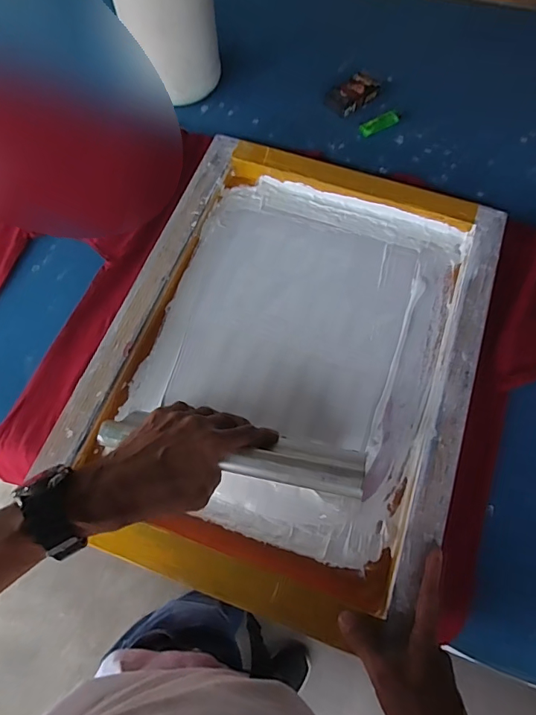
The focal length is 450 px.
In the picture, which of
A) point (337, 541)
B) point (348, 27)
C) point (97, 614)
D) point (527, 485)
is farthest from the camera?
point (97, 614)

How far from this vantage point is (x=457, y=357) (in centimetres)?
56.9

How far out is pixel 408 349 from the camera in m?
0.60

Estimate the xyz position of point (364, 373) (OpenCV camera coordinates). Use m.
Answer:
(0.129, 0.021, 0.595)

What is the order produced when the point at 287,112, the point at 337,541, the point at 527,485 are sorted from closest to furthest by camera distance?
the point at 337,541
the point at 527,485
the point at 287,112

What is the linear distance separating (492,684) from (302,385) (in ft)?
4.49

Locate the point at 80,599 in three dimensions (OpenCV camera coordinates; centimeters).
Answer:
(-55.7, 71.8, 132.1)

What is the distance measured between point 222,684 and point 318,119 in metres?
0.81

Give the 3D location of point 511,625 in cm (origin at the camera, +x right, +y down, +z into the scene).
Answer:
(29.5, 32.6, 54.1)

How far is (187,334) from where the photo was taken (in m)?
0.62

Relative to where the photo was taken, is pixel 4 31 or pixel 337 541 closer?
pixel 337 541

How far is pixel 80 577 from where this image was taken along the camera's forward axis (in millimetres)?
1345

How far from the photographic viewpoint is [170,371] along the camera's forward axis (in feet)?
1.95

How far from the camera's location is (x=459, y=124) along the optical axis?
2.516ft

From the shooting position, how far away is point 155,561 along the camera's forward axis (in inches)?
18.65

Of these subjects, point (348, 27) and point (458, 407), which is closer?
point (458, 407)

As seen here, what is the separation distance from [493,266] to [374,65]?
475 millimetres

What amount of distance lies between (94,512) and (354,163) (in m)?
0.66

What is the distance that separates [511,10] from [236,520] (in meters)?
1.09

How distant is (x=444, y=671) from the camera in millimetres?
416

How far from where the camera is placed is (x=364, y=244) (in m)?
0.67

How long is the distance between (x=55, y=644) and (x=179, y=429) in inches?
49.90

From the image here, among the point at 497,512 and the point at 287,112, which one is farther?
the point at 287,112
